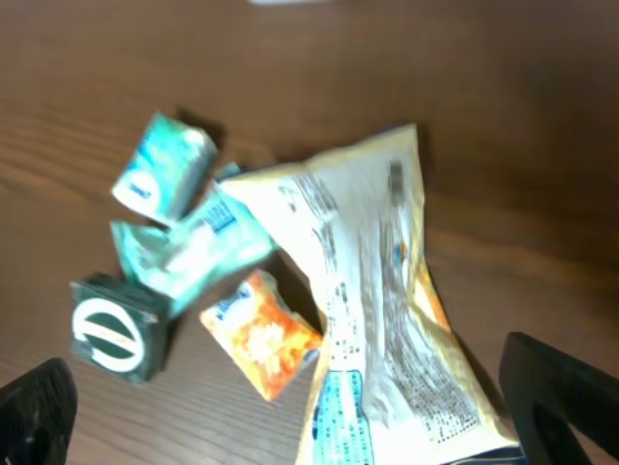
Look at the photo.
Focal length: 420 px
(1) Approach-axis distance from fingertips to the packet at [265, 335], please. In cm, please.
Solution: 13.5cm
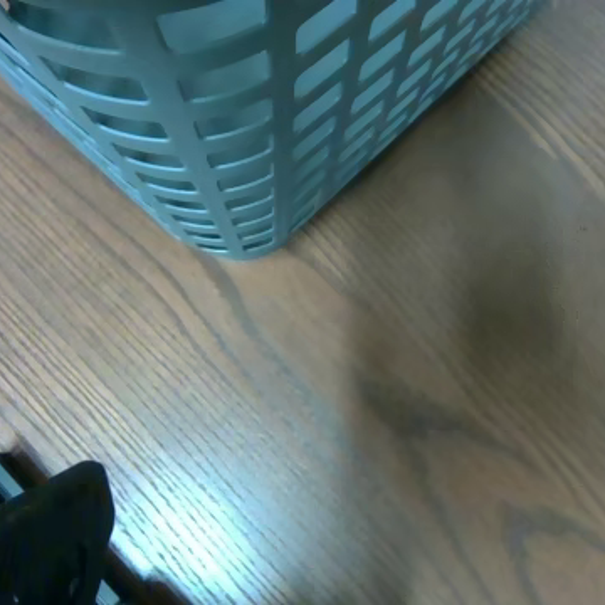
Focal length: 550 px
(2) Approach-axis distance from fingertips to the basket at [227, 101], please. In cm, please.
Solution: 10.8cm
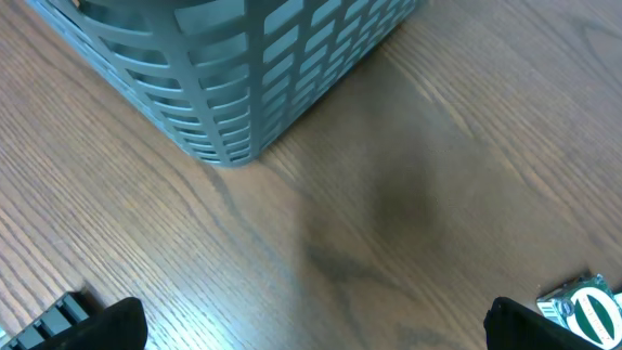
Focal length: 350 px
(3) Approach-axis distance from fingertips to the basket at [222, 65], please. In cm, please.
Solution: 10.9cm
